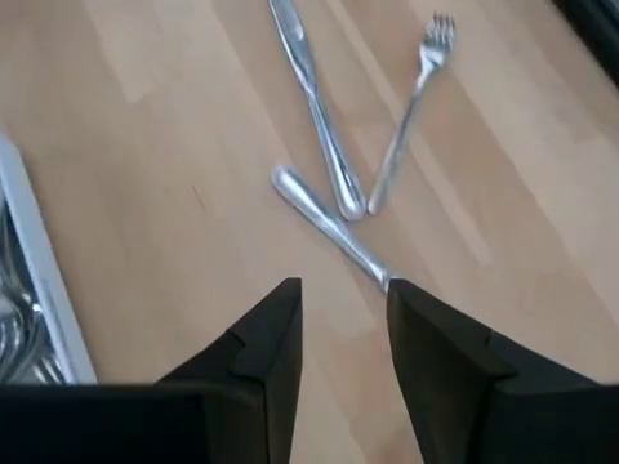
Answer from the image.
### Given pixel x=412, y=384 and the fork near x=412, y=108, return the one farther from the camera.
The fork near x=412, y=108

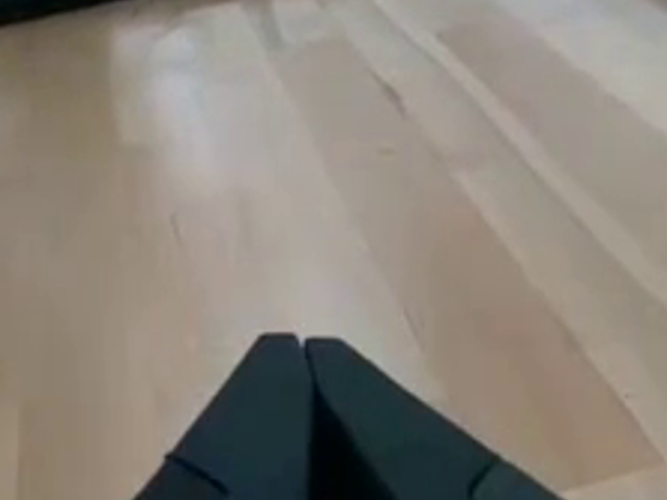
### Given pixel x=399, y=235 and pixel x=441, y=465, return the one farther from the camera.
Pixel x=399, y=235

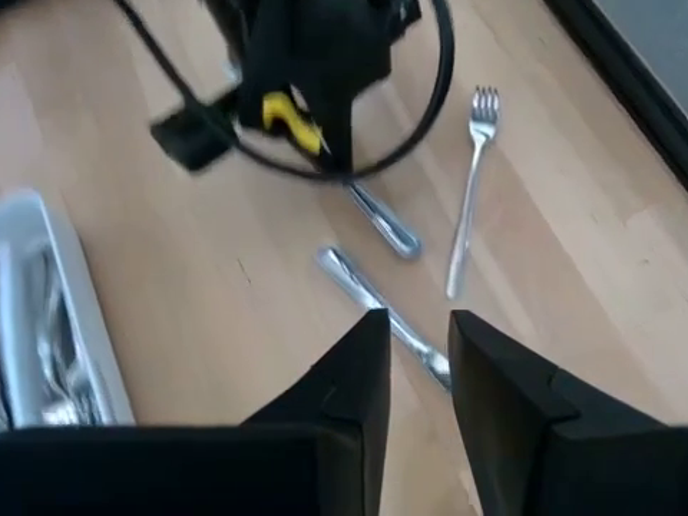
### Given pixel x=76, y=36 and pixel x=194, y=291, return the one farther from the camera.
Pixel x=76, y=36

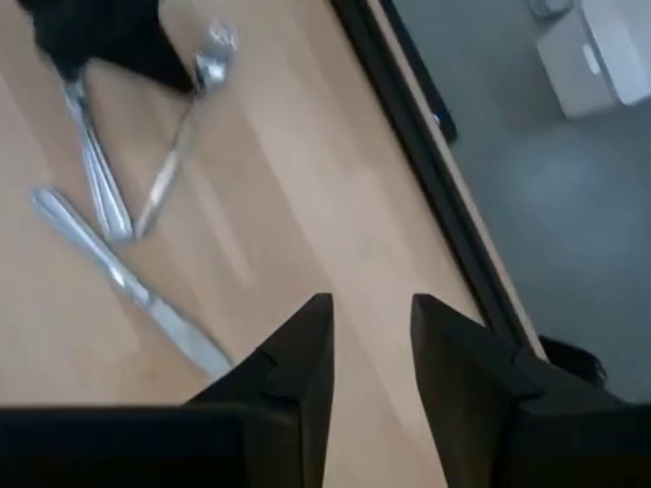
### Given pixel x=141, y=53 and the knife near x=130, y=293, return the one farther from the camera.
The knife near x=130, y=293

